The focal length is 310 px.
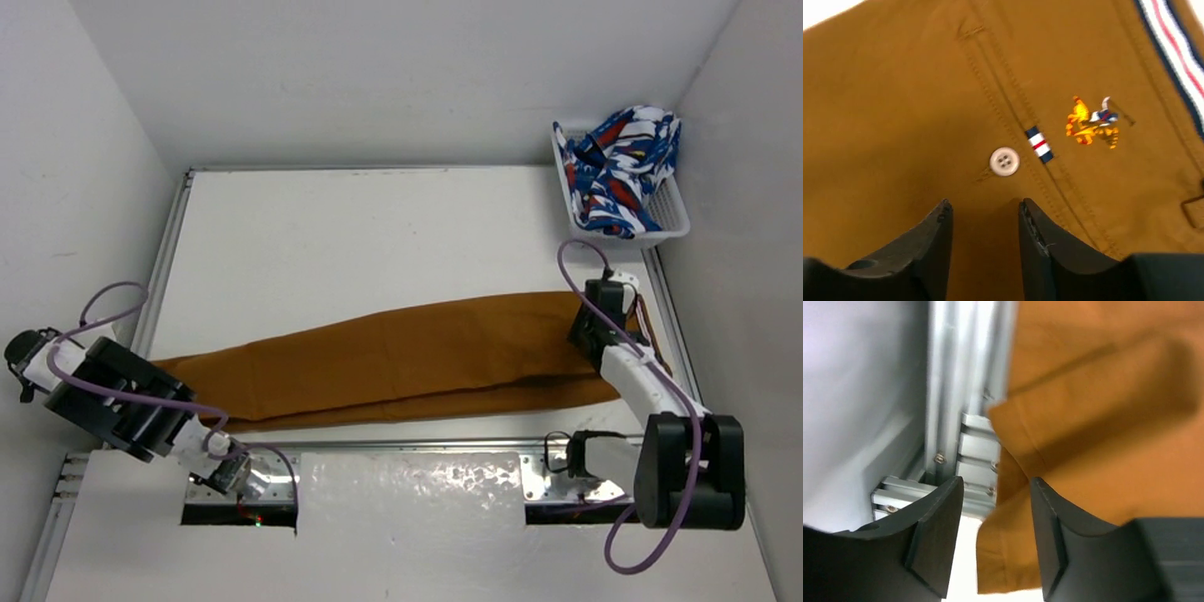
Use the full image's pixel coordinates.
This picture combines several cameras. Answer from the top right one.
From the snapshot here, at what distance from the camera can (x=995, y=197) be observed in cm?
15.6

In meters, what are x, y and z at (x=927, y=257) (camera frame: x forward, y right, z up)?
(0.082, -0.021, -0.029)

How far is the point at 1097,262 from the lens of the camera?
7.4cm

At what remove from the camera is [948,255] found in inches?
4.89

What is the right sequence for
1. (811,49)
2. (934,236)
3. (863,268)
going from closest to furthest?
(863,268)
(934,236)
(811,49)

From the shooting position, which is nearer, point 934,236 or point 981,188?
point 934,236

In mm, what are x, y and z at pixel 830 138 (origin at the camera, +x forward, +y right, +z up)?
(150, -87, 6)

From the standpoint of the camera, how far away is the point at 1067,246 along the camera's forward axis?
8.9 cm

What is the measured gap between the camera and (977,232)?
156 millimetres

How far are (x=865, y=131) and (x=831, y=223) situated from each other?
0.167ft

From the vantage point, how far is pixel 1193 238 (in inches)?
6.13

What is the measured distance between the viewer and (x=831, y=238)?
154 mm

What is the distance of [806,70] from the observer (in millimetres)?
149

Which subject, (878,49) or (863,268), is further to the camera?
(878,49)

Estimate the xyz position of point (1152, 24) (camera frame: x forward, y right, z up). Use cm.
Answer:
(15.4, 7.2, 6.1)

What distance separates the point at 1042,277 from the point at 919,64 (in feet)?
0.379

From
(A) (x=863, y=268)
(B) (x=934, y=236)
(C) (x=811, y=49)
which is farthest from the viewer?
(C) (x=811, y=49)

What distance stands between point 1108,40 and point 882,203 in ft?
0.455

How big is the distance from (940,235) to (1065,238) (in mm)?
42

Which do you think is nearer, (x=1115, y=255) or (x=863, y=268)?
(x=863, y=268)

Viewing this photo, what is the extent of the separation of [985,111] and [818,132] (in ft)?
0.278

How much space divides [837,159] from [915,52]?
0.218 ft

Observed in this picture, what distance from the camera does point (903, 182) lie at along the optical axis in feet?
0.503
